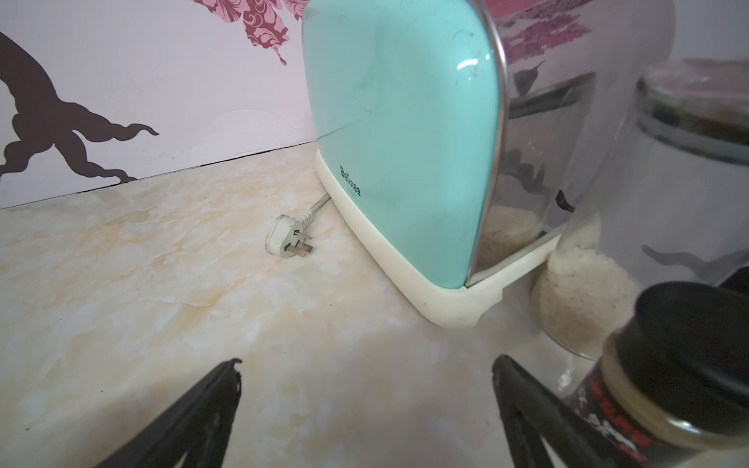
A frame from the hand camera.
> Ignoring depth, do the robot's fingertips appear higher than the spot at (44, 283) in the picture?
No.
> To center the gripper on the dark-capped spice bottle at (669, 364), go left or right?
Right, as far as I can tell.
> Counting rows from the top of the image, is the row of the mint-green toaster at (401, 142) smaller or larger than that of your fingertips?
The row number is smaller for the mint-green toaster at (401, 142).
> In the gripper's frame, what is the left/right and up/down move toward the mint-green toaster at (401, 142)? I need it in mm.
Move 21 mm to the right and 59 mm up.
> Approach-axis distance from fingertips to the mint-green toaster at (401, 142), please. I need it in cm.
It's 9.9 cm.
